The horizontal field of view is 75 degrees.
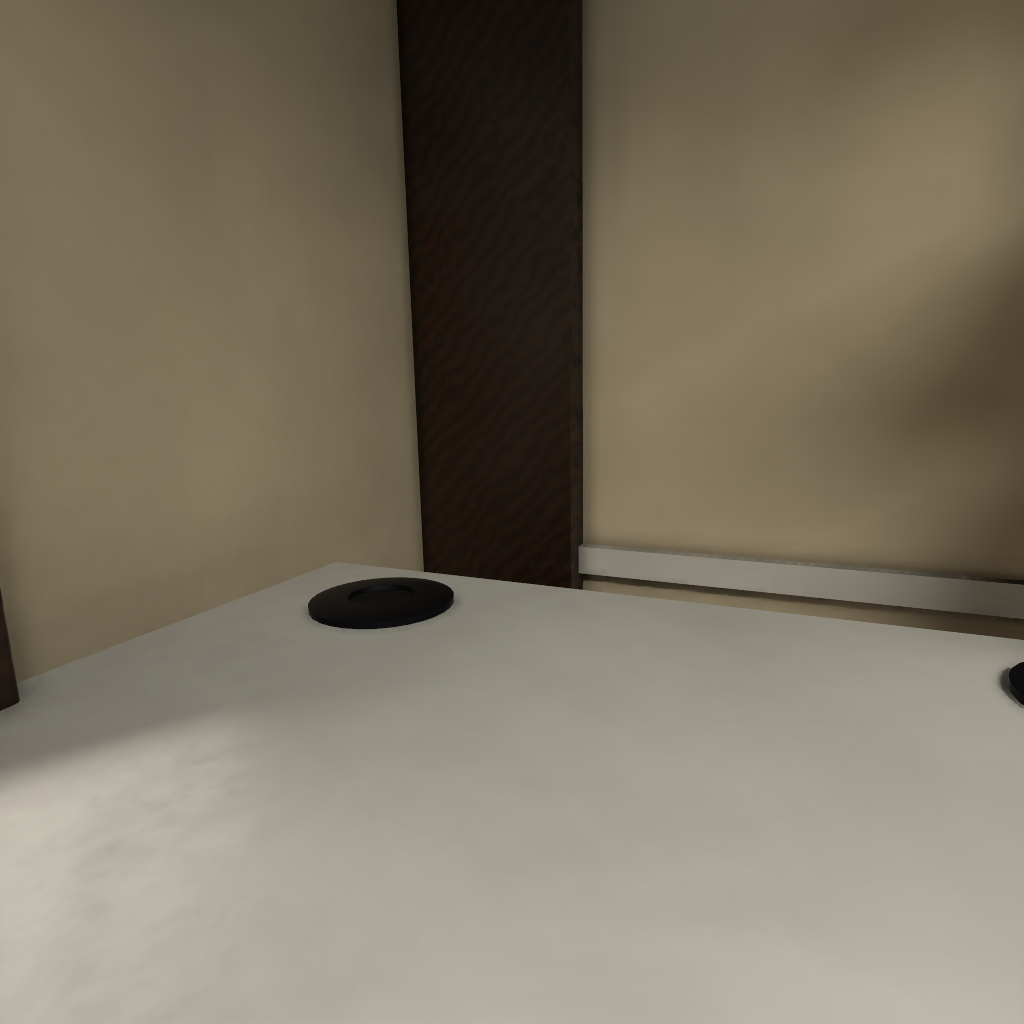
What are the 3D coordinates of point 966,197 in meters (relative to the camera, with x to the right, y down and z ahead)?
(0.745, -0.515, 1.090)

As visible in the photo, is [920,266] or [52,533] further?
[920,266]

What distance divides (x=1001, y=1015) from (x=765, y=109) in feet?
4.317

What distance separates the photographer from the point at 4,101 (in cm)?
73.0

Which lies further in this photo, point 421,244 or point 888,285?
point 421,244

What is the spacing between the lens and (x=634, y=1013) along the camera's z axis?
0.995 ft

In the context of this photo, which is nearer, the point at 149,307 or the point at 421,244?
the point at 149,307

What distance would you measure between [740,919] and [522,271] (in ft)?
3.998

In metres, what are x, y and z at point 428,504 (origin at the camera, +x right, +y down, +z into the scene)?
(-0.193, -0.017, 1.540)

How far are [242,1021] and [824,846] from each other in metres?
0.333

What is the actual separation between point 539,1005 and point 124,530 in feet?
2.659

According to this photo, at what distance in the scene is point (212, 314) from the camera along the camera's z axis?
3.259ft

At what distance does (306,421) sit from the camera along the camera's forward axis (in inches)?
46.79

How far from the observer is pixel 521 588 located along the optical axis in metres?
0.936

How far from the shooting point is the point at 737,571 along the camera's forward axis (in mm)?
1323

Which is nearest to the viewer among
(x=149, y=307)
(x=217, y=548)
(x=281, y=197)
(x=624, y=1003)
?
(x=624, y=1003)

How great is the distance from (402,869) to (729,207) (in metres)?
1.240

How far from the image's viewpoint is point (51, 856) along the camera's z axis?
414mm

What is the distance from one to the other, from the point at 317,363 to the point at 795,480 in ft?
3.029

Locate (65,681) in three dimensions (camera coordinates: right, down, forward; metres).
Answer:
(-0.447, 0.170, 0.666)

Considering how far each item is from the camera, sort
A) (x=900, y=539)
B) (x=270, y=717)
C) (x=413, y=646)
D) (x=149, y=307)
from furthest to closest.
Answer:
(x=900, y=539), (x=149, y=307), (x=413, y=646), (x=270, y=717)

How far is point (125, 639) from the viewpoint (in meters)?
0.897

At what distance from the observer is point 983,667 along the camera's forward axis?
0.652m
